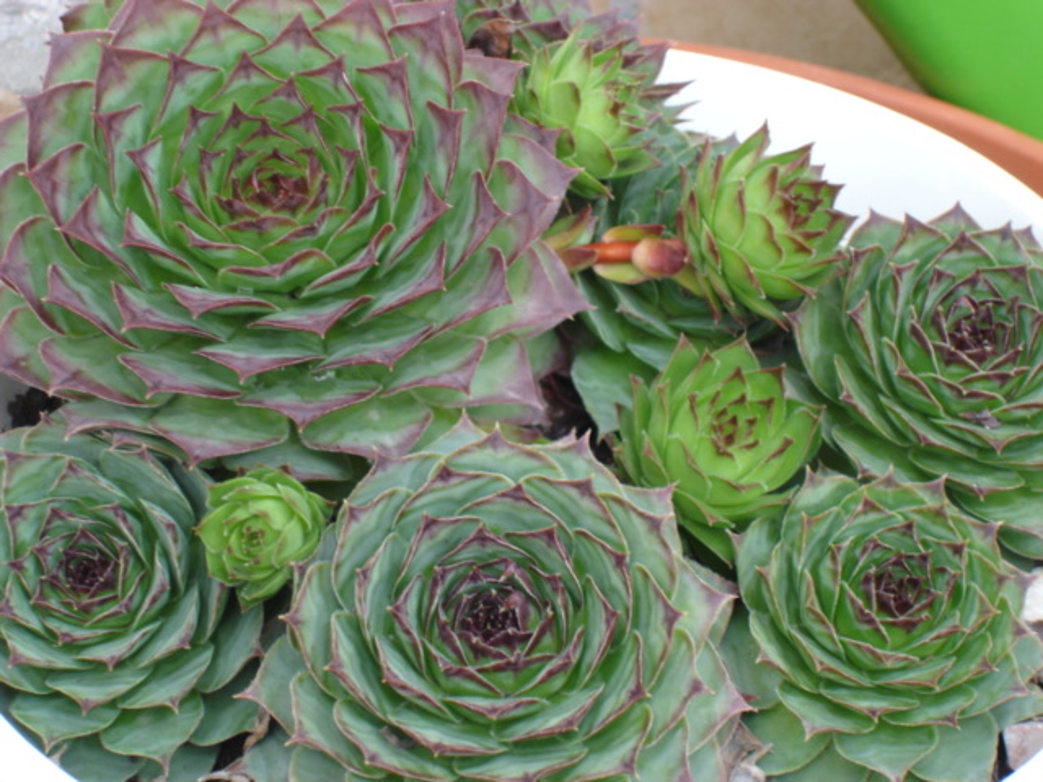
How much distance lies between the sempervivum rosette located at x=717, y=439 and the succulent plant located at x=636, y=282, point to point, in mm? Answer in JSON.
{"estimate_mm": 36}
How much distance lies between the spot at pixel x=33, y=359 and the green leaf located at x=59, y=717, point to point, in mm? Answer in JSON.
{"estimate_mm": 53}
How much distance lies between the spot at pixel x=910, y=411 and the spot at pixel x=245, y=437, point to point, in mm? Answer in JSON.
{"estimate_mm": 104}
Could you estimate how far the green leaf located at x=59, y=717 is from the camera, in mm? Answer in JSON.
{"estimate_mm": 258}
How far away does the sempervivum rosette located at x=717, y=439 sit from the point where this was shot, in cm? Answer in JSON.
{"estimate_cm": 26.6}
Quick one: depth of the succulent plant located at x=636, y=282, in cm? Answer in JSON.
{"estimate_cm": 28.9}
